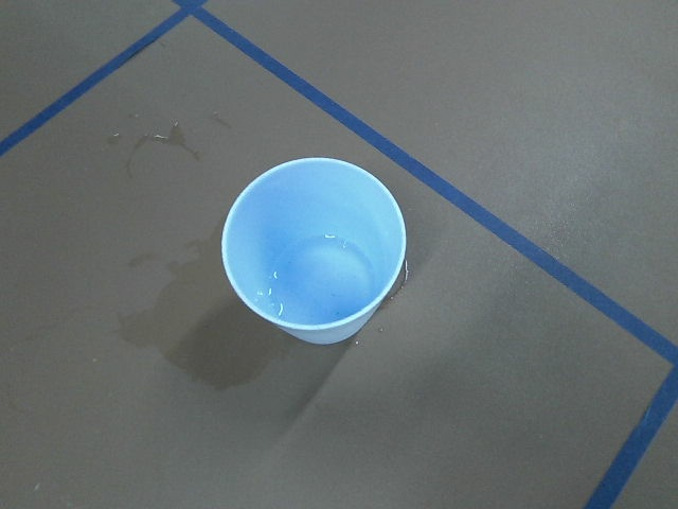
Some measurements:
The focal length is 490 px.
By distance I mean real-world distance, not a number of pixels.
* **est. distance pixel (313, 366) to pixel (647, 128):** 263 mm
* **est. distance pixel (99, 351) to pixel (228, 210):** 108 mm
* **est. distance pixel (520, 308) to pixel (402, 154):** 119 mm
* **viewer distance to pixel (313, 366):** 267 mm
* **proximity winner pixel (99, 351) vs pixel (110, 64):** pixel (99, 351)
* **distance camera to pixel (402, 154):** 314 mm
* **estimated depth of pixel (647, 128):** 317 mm
